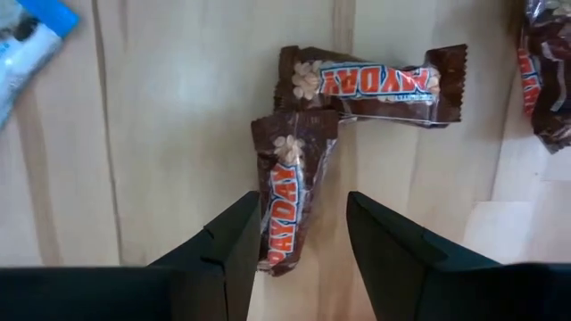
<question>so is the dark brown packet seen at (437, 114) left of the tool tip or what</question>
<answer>No.</answer>
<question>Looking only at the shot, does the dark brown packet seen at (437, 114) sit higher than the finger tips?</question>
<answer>Yes.</answer>
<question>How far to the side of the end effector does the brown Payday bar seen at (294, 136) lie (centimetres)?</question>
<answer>left: 0.6</answer>
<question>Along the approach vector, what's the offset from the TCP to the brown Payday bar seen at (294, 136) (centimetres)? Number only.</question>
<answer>3.8</answer>
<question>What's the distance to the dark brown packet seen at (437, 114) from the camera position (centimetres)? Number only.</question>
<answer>14.7</answer>
